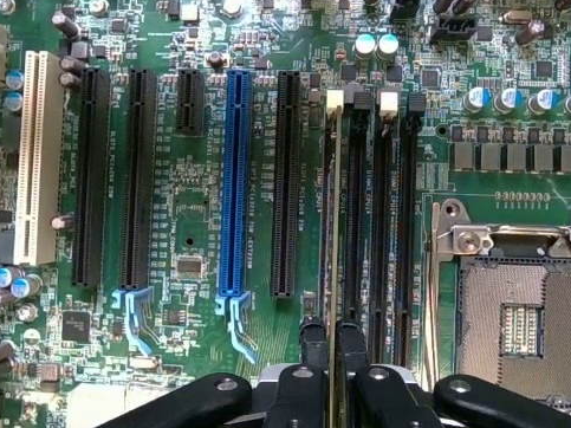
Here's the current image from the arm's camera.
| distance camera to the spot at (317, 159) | 19.2 centimetres. |
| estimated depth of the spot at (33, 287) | 19.5 centimetres. |
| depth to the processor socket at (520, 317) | 18.6 centimetres. |
